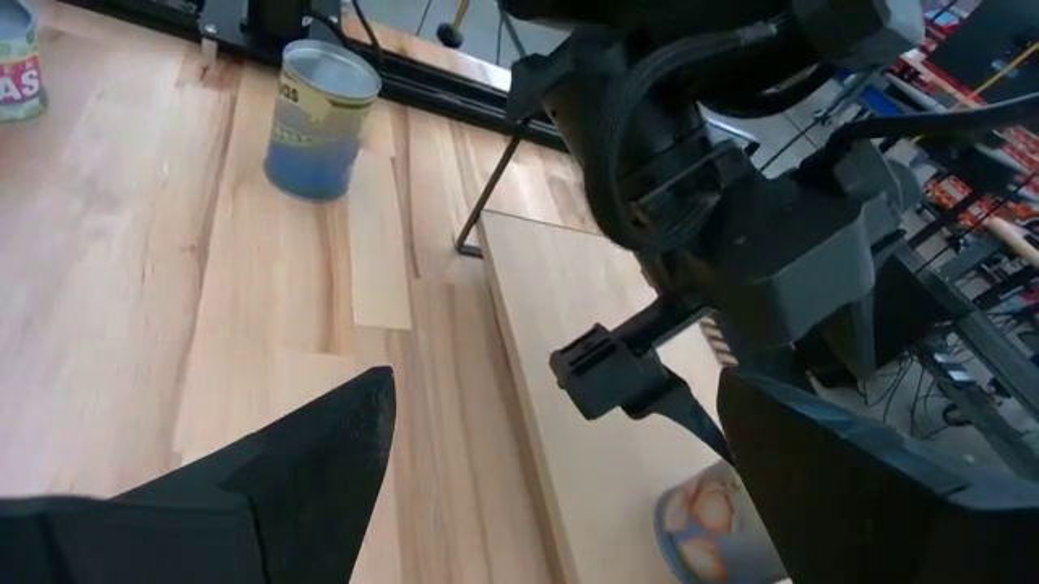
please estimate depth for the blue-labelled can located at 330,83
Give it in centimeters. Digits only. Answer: 36.5
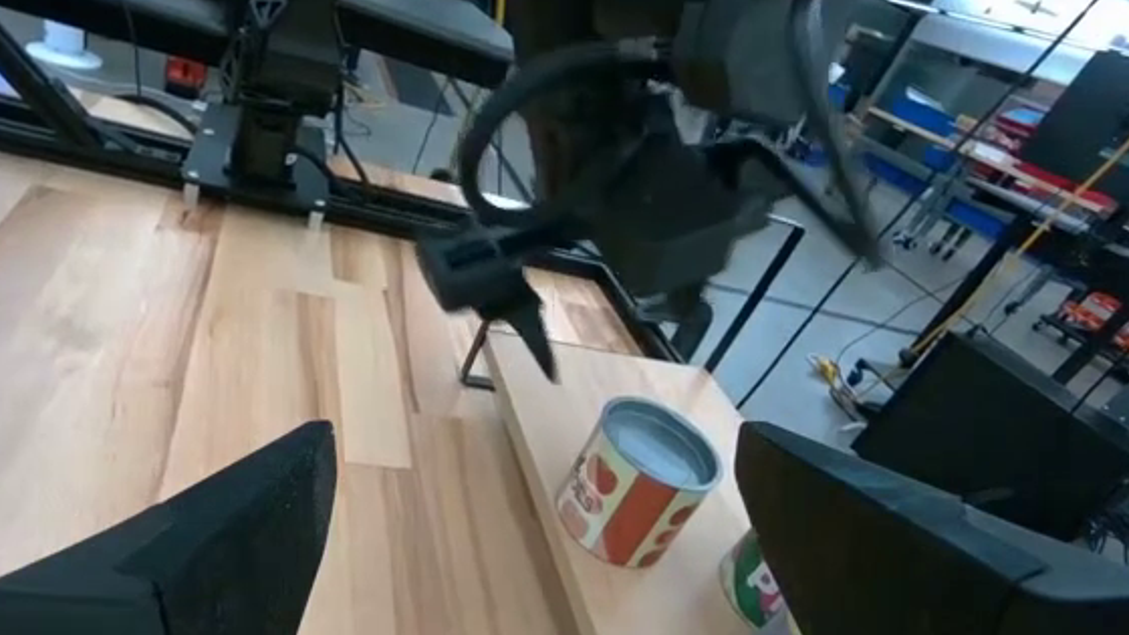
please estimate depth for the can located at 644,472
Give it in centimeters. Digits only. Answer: 29.8
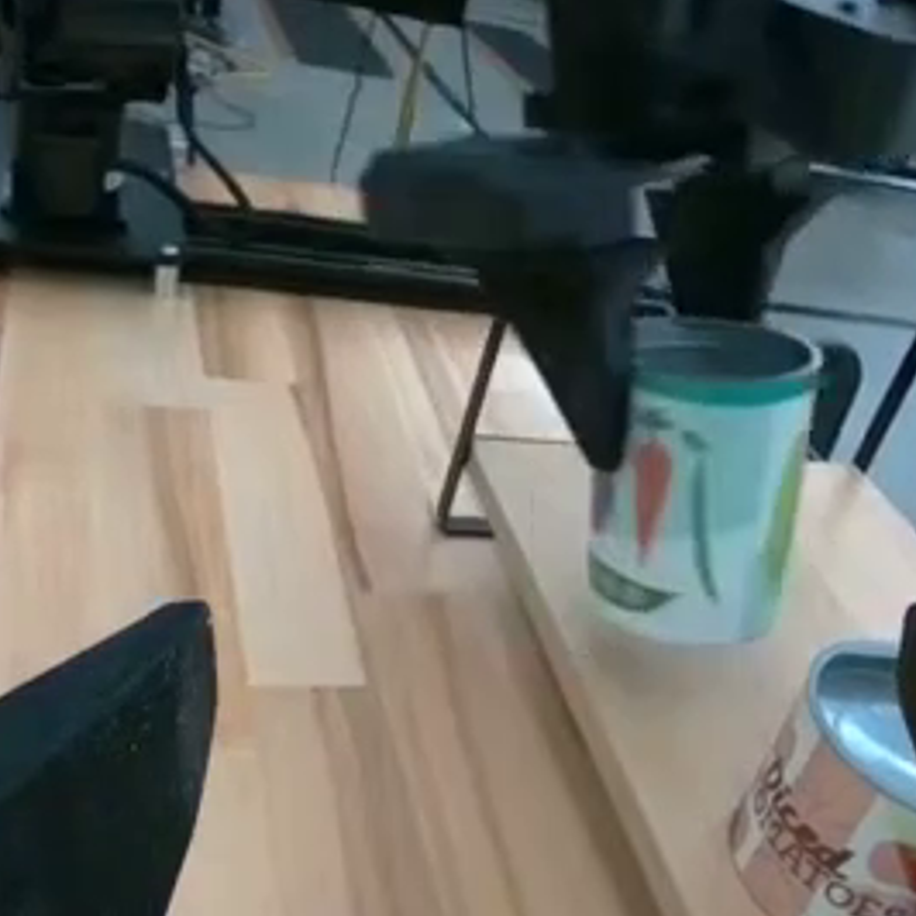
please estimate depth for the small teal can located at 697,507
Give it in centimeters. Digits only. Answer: 32.5
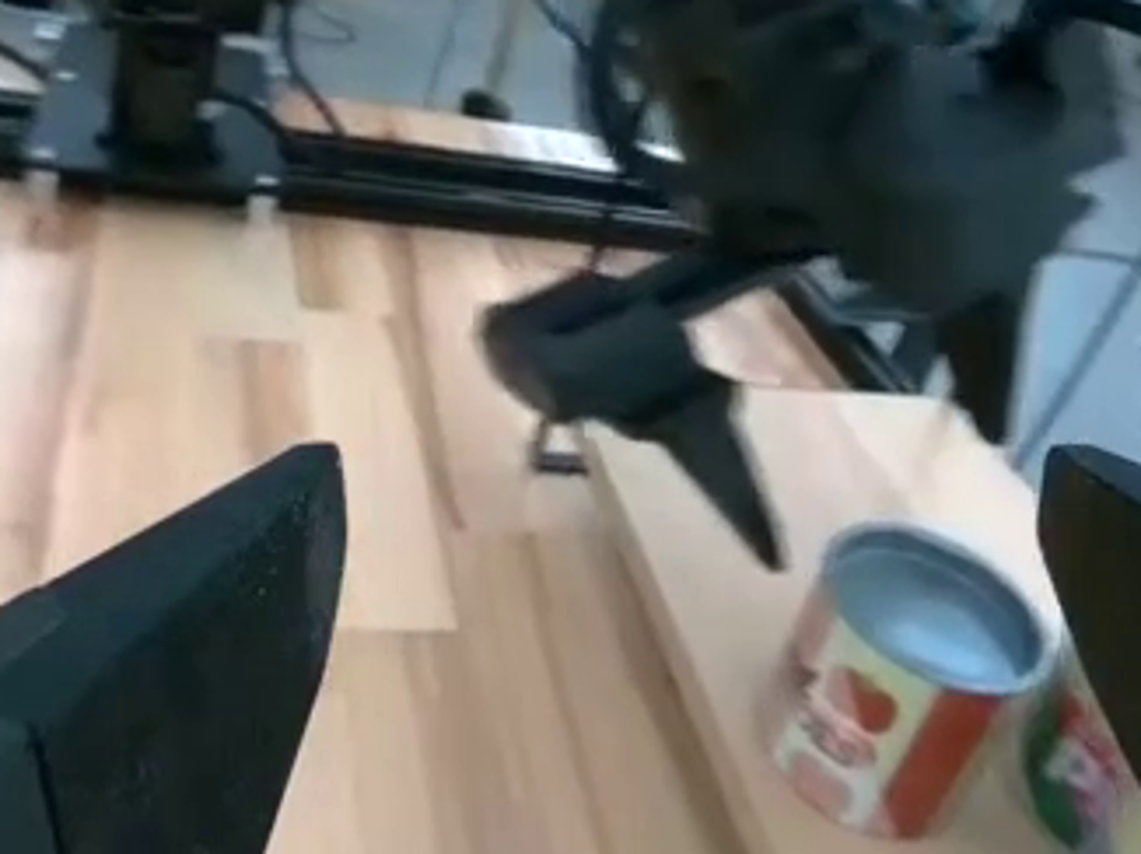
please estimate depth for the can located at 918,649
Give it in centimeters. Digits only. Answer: 29.4
